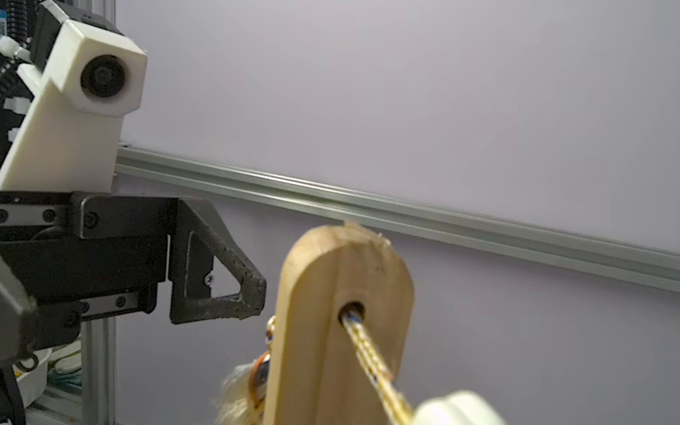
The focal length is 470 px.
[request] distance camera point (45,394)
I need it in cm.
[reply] Approx. 74.5 cm
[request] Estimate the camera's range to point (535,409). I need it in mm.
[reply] Approx. 494 mm
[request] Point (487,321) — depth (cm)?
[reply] Approx. 49.6 cm
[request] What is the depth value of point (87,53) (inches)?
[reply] Approx. 8.0 in
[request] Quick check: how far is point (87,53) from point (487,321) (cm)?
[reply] Approx. 42.9 cm
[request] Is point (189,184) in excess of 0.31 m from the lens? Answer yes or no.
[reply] Yes
